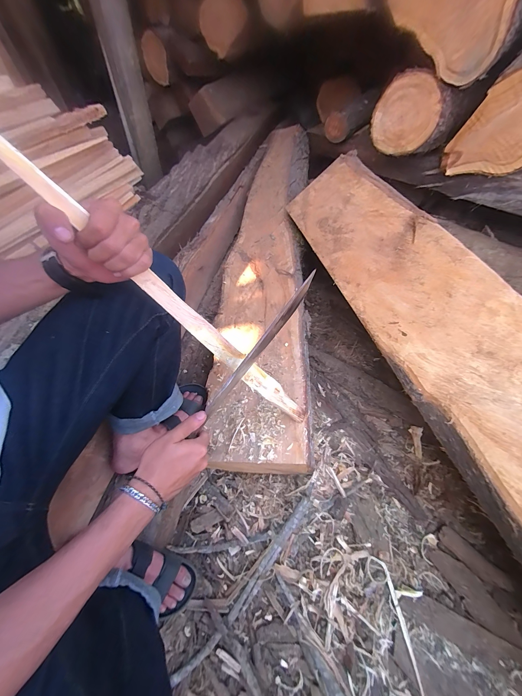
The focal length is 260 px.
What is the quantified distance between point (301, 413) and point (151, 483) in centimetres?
35.2

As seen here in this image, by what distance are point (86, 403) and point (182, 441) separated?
0.552ft

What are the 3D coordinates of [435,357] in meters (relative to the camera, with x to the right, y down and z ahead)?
(0.383, 0.020, 0.576)

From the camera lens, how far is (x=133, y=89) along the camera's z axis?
1.200 m

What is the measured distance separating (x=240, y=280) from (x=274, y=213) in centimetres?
36.8

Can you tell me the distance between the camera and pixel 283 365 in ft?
2.263

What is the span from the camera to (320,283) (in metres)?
1.242

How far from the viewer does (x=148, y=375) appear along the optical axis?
48.0cm

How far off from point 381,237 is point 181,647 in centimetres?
108.2

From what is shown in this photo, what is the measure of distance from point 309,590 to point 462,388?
55.1 cm

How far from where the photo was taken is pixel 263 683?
507 mm

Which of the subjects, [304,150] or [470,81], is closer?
[470,81]

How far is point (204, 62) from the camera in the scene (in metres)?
1.437

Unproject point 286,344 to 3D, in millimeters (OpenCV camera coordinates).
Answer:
(71, -10, 721)

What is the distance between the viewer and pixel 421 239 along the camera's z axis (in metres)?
0.665

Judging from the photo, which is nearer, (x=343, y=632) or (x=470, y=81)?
(x=343, y=632)

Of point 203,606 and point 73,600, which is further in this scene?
point 203,606

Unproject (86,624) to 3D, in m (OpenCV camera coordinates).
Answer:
(-0.201, 0.319, 0.301)

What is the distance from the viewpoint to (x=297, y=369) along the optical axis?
0.675 m

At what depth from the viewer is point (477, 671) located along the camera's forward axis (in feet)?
1.657

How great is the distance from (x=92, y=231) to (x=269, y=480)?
702 mm

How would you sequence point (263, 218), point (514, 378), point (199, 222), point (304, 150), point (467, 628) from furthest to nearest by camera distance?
point (304, 150) > point (199, 222) > point (263, 218) > point (467, 628) > point (514, 378)

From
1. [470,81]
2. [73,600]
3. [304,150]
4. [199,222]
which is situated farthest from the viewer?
[304,150]
